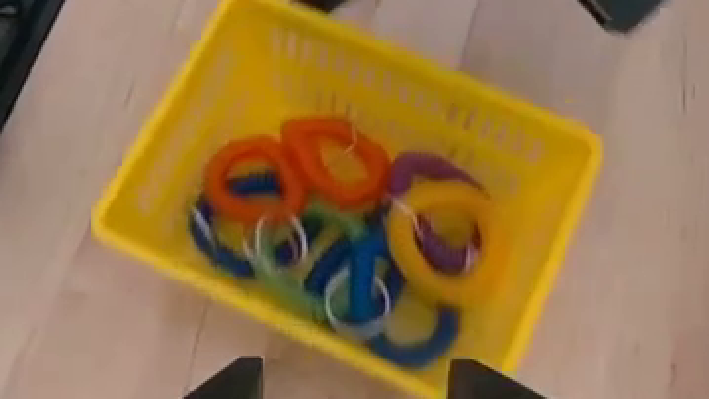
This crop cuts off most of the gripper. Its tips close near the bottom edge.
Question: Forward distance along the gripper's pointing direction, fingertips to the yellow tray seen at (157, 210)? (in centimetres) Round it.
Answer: Roughly 15 centimetres.

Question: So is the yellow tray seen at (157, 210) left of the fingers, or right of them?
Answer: Left, that's it.

